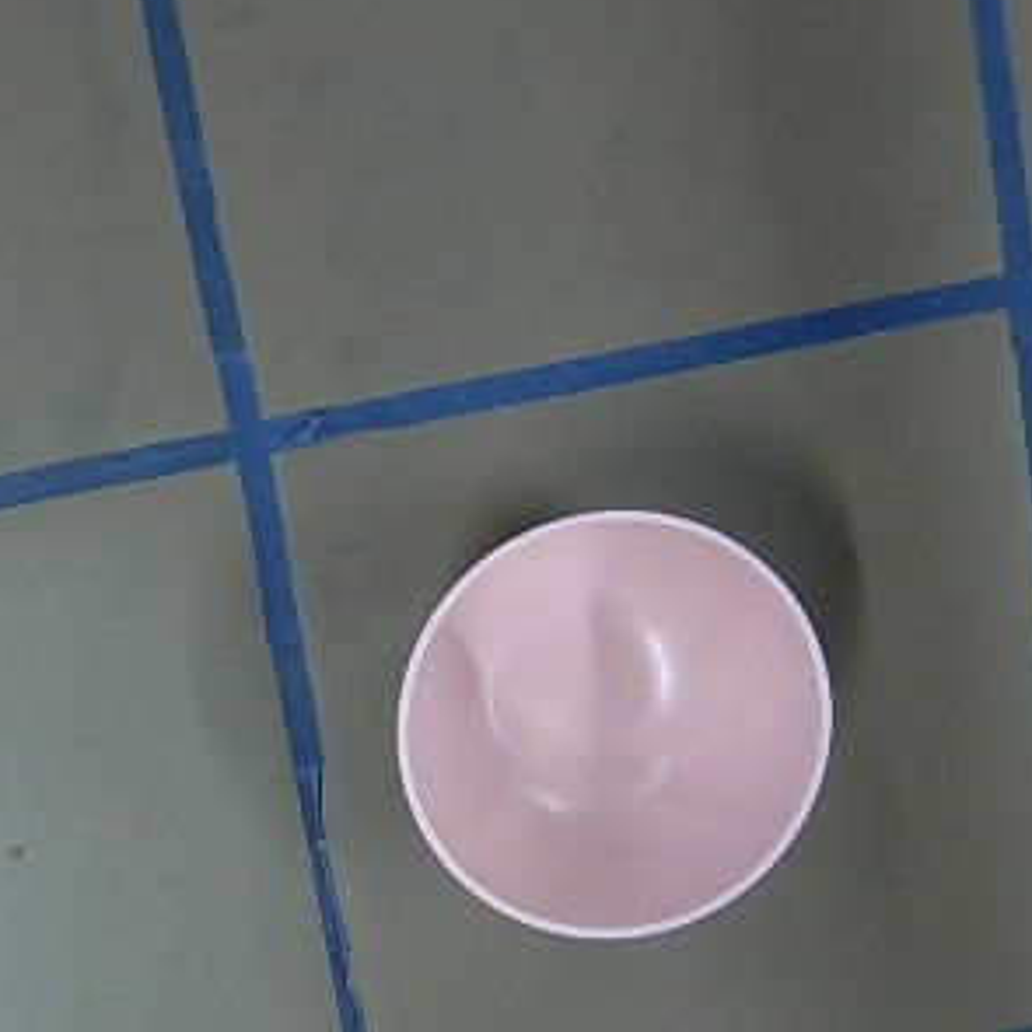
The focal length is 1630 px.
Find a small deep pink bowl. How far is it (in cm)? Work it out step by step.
Location: (613, 690)
Edges: (400, 725), (830, 725)
Span in the image = 830 − 400 = 430 px
True span ≈ 11.7 cm
Depth = focal length × true span ÷ span in the image = 1630 × 11.7 ÷ 430 = 44.4 cm
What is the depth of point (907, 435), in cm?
48.7
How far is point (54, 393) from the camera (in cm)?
47.2
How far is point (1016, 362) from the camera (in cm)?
48.5
